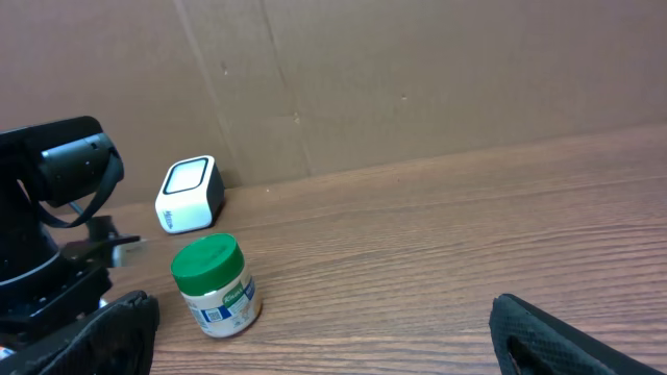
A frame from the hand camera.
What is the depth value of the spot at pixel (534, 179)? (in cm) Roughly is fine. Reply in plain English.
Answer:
Close to 47 cm.
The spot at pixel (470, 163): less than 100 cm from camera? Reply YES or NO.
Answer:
YES
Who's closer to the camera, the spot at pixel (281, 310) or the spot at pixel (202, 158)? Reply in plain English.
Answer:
The spot at pixel (281, 310) is closest.
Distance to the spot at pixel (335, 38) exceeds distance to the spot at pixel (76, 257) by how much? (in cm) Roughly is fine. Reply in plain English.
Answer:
23 cm.
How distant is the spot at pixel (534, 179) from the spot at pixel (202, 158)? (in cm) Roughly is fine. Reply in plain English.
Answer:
It comes to 53 cm.
